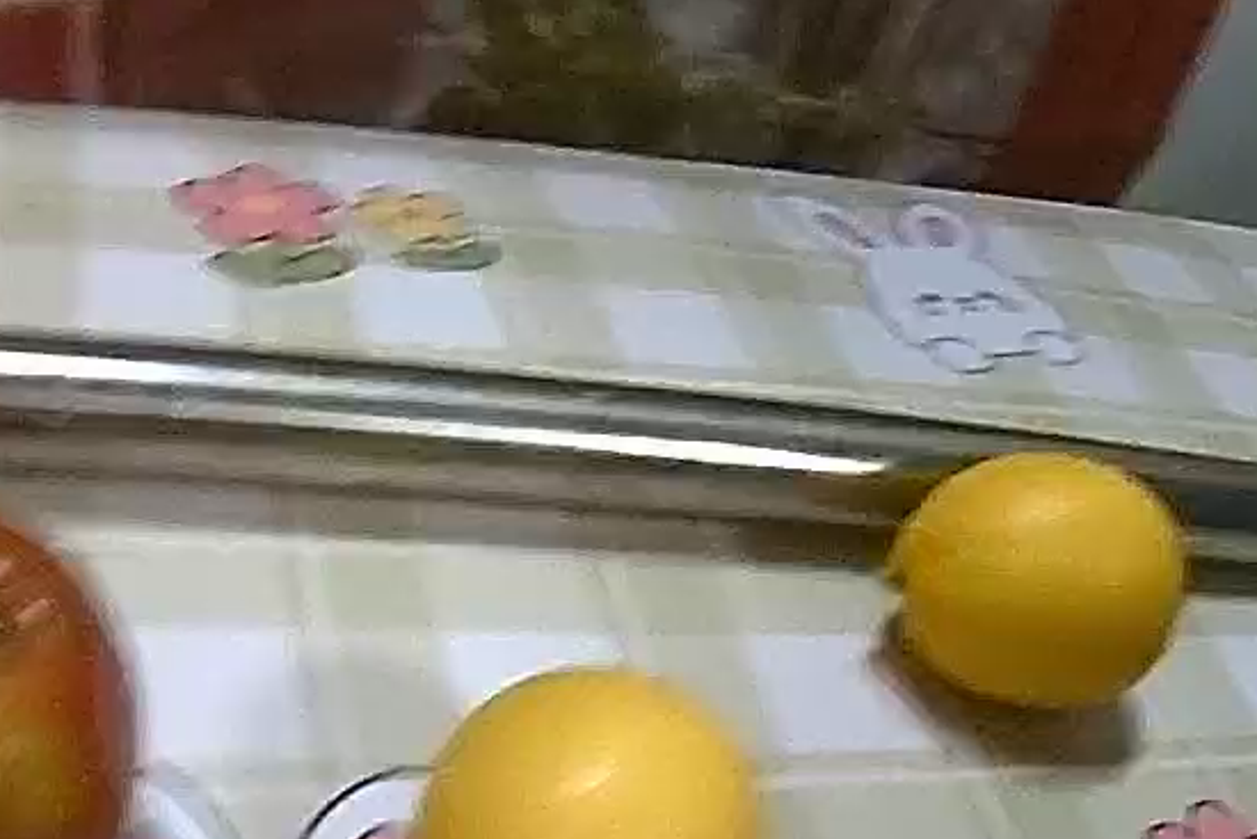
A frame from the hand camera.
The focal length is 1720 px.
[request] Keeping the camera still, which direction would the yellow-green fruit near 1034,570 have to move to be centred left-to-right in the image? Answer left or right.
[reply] left
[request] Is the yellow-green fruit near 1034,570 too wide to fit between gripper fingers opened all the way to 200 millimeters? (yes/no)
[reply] no
